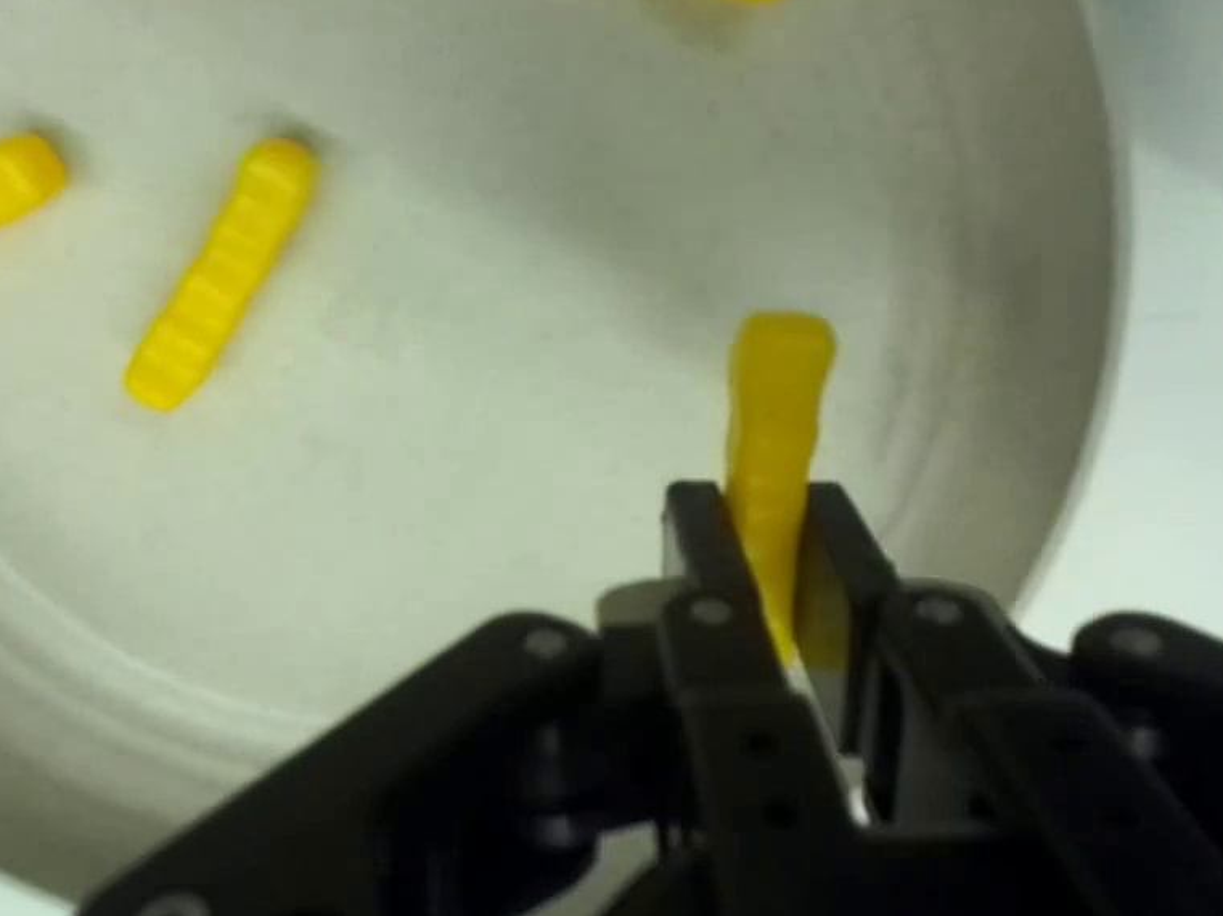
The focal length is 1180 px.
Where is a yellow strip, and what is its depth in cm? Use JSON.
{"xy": [195, 325], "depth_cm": 20.6}
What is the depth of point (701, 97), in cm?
19.9
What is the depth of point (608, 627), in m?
0.134
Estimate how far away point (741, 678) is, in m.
0.112
